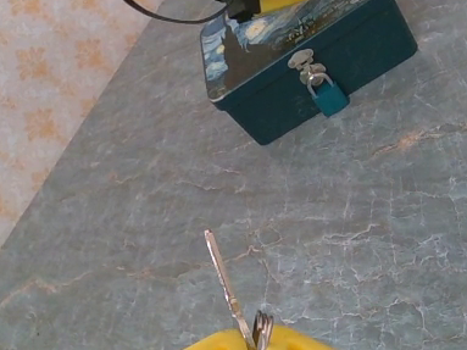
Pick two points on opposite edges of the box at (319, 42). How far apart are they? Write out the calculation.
True size ≈ 16.7 cm
Opposite edges: (210, 97), (395, 4)
Size in the image = sqrt((395 - 210)^2 + (97 - 4)^2) = 207 px
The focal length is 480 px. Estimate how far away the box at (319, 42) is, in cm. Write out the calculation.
Distance from the camera = focal length * true size / size in the image = 480 * 16.7 / 207 = 38.7 cm
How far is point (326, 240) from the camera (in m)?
0.358
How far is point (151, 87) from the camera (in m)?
0.663
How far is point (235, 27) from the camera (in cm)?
45.1
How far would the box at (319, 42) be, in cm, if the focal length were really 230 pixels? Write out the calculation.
Distance from the camera = focal length * true size / size in the image = 230 * 16.7 / 207 = 18.6 cm
